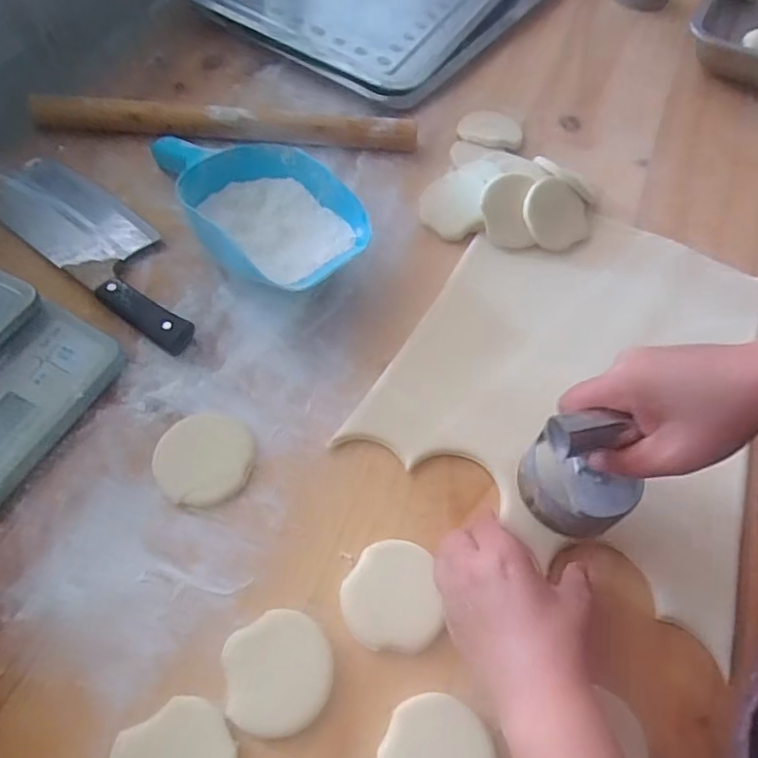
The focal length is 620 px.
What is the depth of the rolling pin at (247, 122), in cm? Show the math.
Opposite edges: (28, 110), (417, 136)
Physical span ≈ 40.0 cm
Span in pixels = √((417 - 28)² + (136 - 110)²) = 390 px
Distance = focal length × physical span / span in pixels = 620 × 40.0 / 390 = 63.6 cm
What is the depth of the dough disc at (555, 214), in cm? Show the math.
Opposite edges: (554, 177), (554, 252)
Physical span ≈ 6.9 cm
Span in pixels = 252 - 177 = 75 px
Distance = focal length × physical span / span in pixels = 620 × 6.9 / 75 = 57.0 cm
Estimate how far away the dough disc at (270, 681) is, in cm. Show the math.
Opposite edges: (279, 608), (278, 738)
Physical span ≈ 8.2 cm
Span in pixels = √((279 - 278)² + (738 - 608)²) = 130 px
Distance = focal length × physical span / span in pixels = 620 × 8.2 / 130 = 39.1 cm
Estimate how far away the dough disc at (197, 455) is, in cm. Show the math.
Opposite edges: (151, 459), (255, 459)
Physical span ≈ 7.8 cm
Span in pixels = 255 - 151 = 104 px
Distance = focal length × physical span / span in pixels = 620 × 7.8 / 104 = 46.5 cm
